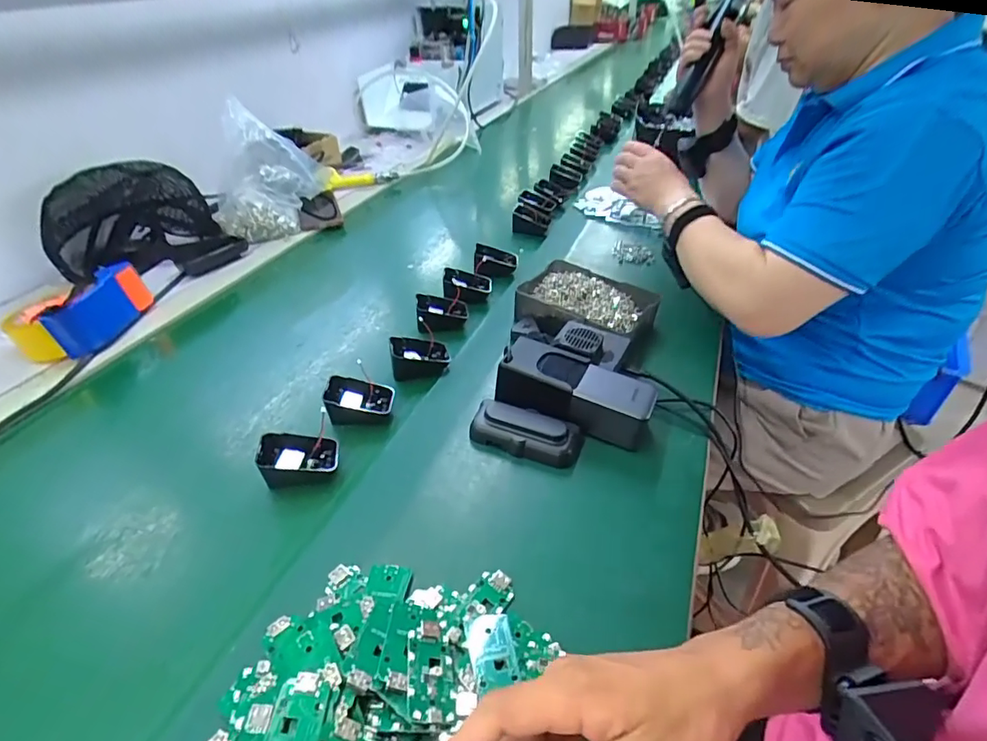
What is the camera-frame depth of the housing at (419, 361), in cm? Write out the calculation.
Opposite edges: (391, 359), (450, 359)
Real span across the view ≈ 6.9 cm
Span in pixels = 450 − 391 = 59 px
Focal length ≈ 510 px
Depth = focal length × real span ÷ span in pixels = 510 × 6.9 ÷ 59 = 59.6 cm
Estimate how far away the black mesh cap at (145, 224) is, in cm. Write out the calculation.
Opposite edges: (47, 258), (243, 238)
Real span across the view ≈ 31.5 cm
Span in pixels = √((243 − 47)² + (258 − 238)²) = 197 px
Depth = focal length × real span ÷ span in pixels = 510 × 31.5 ÷ 197 = 81.5 cm
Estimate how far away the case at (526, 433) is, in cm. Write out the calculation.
Opposite edges: (473, 417), (580, 452)
Real span across the view ≈ 11.2 cm
Span in pixels = √((580 − 473)² + (452 − 417)²) = 113 px
Depth = focal length × real span ÷ span in pixels = 510 × 11.2 ÷ 113 = 50.5 cm
